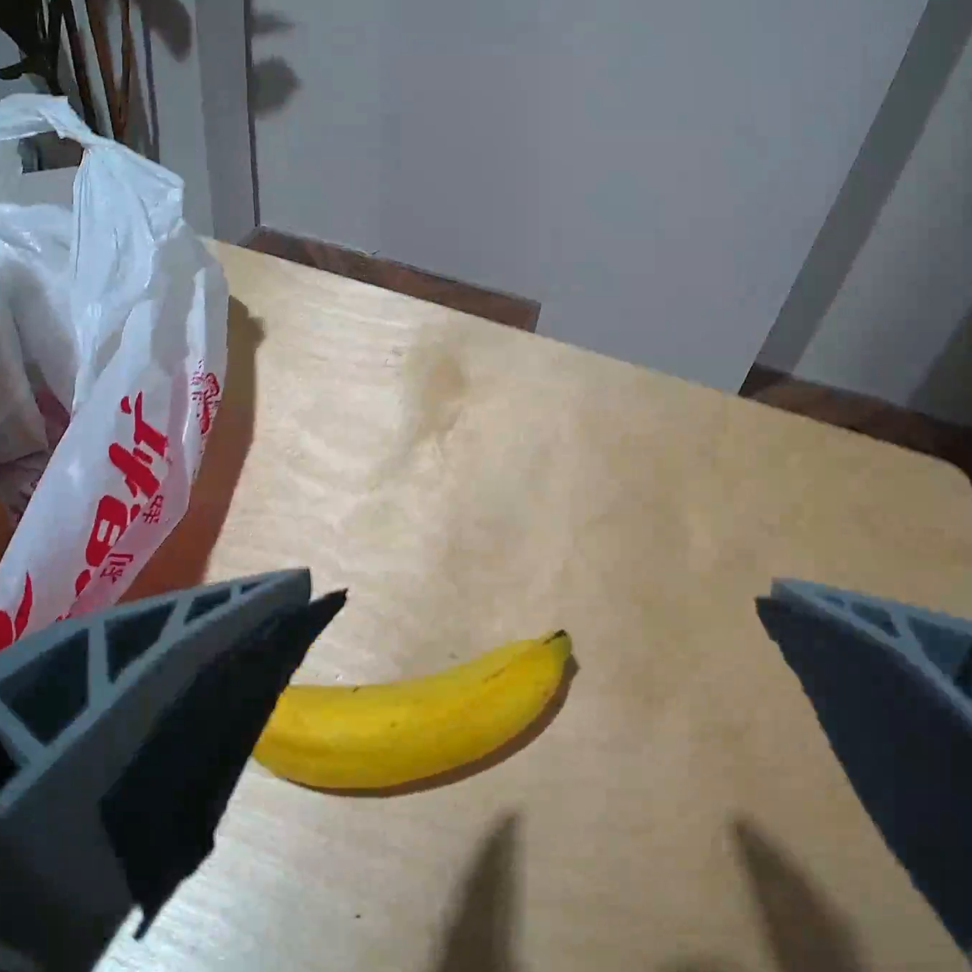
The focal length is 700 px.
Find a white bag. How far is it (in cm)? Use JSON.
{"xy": [114, 291], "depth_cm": 29.1}
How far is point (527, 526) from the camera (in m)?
0.349
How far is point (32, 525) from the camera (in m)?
0.211
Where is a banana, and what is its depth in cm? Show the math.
Location: (331, 735)
Opposite edges: (408, 680), (428, 777)
Apparent size = √((428 - 408)² + (777 - 680)²) = 99 px
Actual size ≈ 3.5 cm
Depth = focal length × actual size / apparent size = 700 × 3.5 / 99 = 24.7 cm
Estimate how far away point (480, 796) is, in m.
0.255
